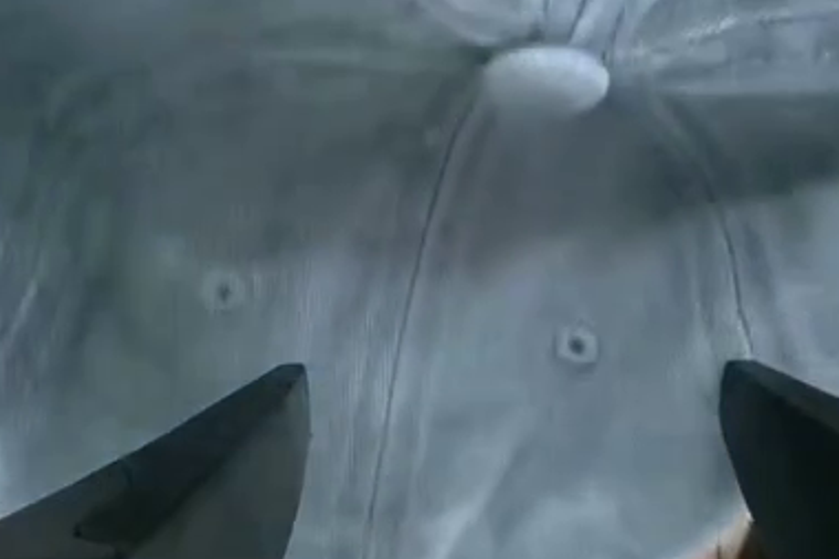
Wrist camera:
### With a tolerance of 5 centimetres, is the gripper pointed at the cloth at (506, 149)?
[A] Yes
[B] No
A

### how far is the top button at (546, 80) off the gripper centerline, left or right (cm)?
0.2 centimetres to the right.

### From the fingertips, how far forward (along the gripper axis) is the cloth at (506, 149)?
[A] 1.2 centimetres
[B] 4.5 centimetres
[C] 2.4 centimetres
[D] 0.6 centimetres
C

